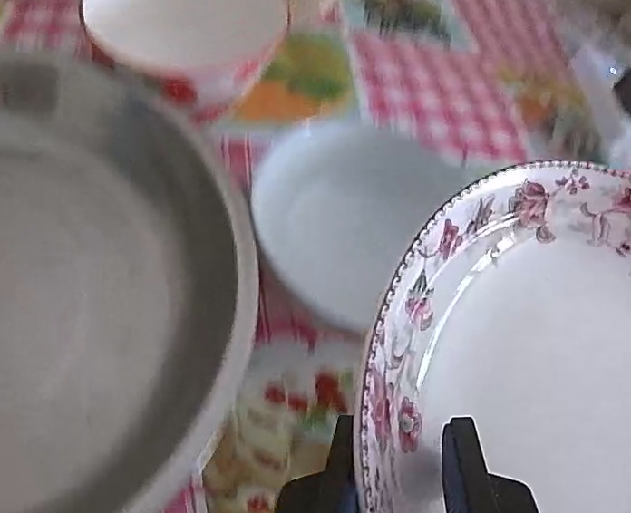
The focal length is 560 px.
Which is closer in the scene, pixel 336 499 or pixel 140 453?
pixel 336 499

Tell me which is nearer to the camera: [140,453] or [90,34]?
[140,453]

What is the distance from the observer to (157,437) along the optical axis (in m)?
0.17

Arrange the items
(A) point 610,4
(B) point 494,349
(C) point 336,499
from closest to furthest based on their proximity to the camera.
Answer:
(C) point 336,499, (B) point 494,349, (A) point 610,4

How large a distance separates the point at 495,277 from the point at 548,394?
0.128ft

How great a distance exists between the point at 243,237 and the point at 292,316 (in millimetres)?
61

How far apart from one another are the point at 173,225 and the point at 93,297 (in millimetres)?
44

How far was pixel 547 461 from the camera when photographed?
14.3 centimetres

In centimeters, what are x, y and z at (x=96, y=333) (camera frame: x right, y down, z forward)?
(-8.6, 2.9, 20.4)

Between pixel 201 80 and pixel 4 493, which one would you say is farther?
pixel 201 80

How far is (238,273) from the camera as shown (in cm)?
19.5

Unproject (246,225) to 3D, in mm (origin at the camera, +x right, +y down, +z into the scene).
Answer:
(-26, -12, 206)

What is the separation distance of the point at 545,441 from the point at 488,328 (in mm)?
38

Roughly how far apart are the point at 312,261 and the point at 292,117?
117mm

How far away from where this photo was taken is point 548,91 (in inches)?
17.47

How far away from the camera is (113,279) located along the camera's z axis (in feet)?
0.71

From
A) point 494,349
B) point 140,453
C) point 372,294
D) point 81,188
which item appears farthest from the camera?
point 372,294

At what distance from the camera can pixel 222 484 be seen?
0.22m

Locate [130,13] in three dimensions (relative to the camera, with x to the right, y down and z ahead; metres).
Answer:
(-0.107, -0.135, 0.278)

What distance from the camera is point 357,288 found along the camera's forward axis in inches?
10.23

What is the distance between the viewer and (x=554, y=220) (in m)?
0.16

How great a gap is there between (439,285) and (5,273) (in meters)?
0.18

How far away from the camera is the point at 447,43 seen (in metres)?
0.43
